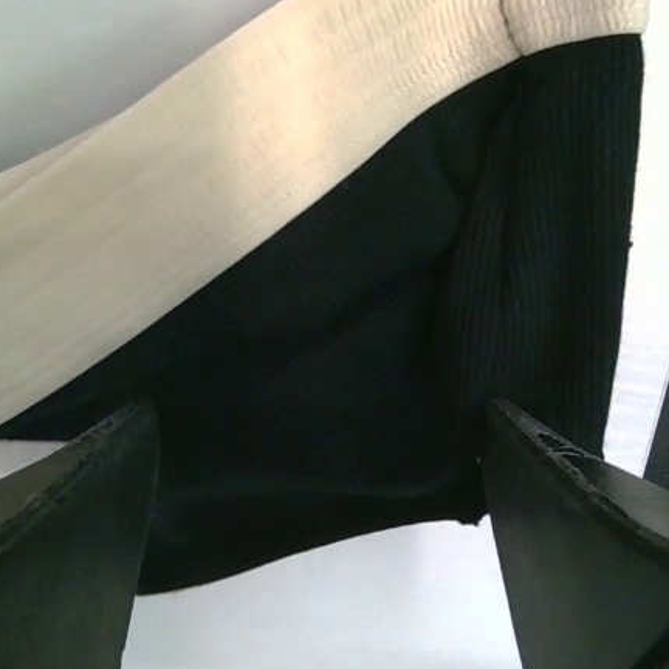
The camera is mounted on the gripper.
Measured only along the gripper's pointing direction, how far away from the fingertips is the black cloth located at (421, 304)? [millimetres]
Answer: About 17 millimetres.
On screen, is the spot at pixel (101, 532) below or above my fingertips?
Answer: Below.
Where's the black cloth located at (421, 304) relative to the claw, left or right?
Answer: Right.
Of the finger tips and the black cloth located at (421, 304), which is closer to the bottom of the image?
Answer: The finger tips.
